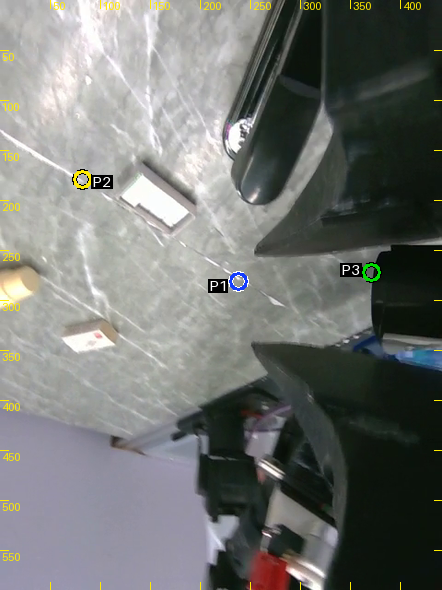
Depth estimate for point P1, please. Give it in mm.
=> 354 millimeters or so.
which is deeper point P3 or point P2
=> Point P3 is deeper.
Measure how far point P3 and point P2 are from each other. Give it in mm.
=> My estimate is 266 millimeters.
